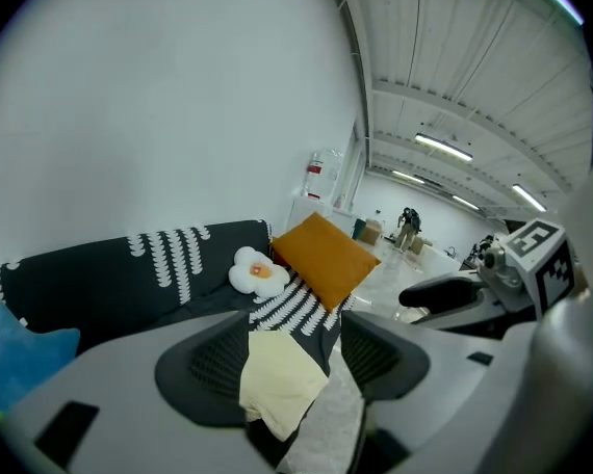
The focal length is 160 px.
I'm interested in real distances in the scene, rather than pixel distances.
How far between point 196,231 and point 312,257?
591mm

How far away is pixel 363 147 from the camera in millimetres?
3692

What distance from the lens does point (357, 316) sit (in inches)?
3.22

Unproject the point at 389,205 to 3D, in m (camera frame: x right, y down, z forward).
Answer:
(3.309, -1.129, 5.078)

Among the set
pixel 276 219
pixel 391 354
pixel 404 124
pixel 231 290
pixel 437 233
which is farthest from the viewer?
pixel 437 233

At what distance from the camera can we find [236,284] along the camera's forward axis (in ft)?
2.207

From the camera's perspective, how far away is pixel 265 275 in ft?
2.528

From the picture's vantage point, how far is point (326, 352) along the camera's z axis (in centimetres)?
51.1

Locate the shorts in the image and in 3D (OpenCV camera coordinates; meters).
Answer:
(280, 383), at (-0.044, 0.415, 0.347)

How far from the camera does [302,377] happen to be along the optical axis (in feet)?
1.285

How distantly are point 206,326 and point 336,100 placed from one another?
6.378 feet

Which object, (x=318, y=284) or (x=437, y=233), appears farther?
(x=437, y=233)

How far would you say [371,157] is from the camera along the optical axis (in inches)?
175.51

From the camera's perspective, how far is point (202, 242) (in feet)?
1.882

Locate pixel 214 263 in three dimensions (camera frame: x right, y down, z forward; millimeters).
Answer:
(-355, 116, 630)

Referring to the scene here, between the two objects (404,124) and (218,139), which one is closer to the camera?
(218,139)

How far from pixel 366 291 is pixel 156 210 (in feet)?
6.900

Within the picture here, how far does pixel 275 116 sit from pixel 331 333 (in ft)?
3.655
